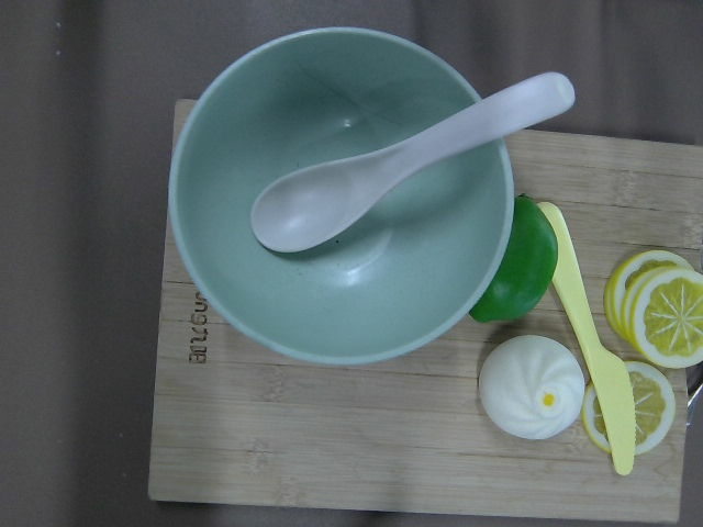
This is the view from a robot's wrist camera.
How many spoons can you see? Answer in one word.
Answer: One
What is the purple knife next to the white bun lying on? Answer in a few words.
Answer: The knife is yellow; it's on a lemon slice and the board.
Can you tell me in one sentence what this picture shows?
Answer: A pale green bowl with a white spoon in it sits on a wooden cutting board, beside a green fruit or vegetable, a white bun-shaped item, a yellow knife and lemon slices.
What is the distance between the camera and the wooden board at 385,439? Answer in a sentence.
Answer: It's roughly 30.6 centimetres from the lens.
